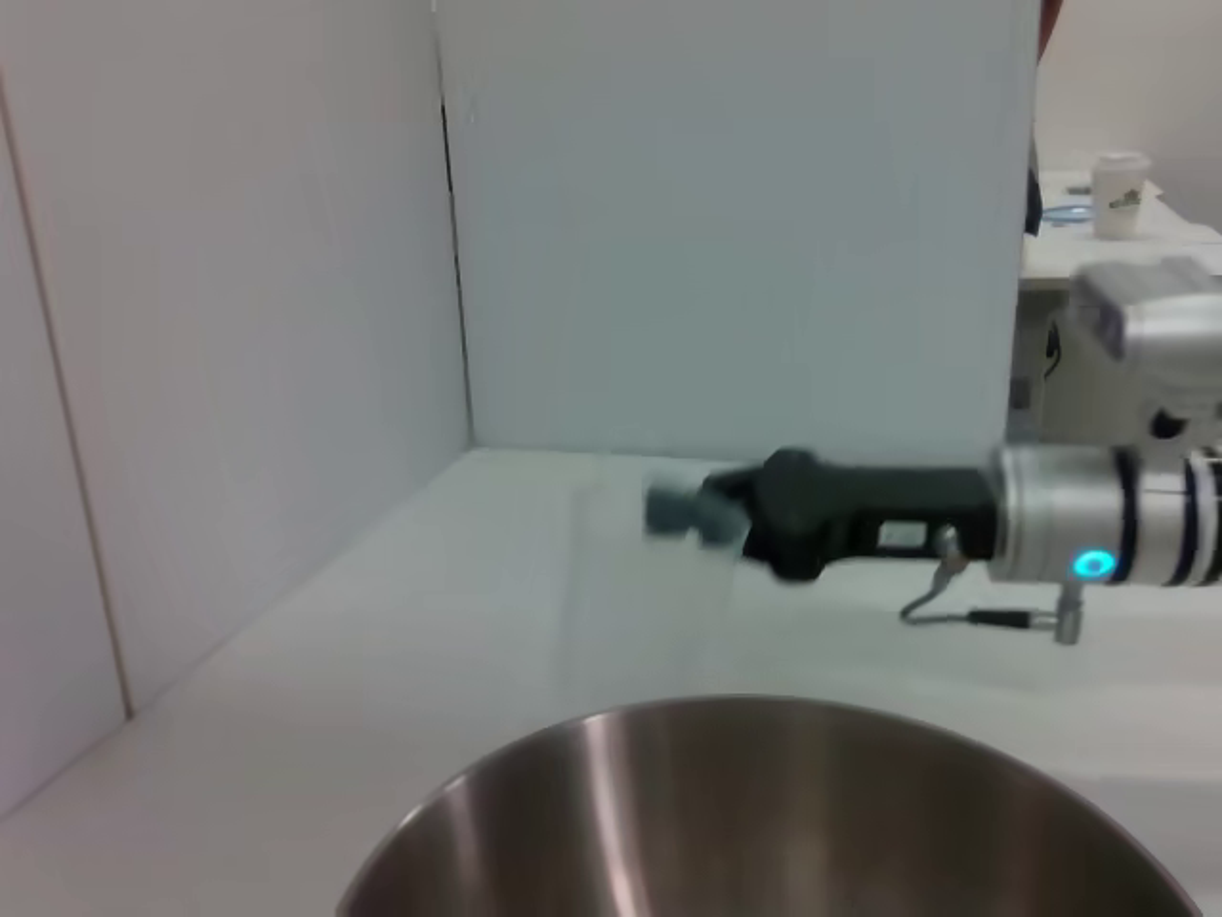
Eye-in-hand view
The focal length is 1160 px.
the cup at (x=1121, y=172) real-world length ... 126 mm
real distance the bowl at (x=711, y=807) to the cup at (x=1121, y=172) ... 1627 mm
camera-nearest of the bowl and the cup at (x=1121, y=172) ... the bowl
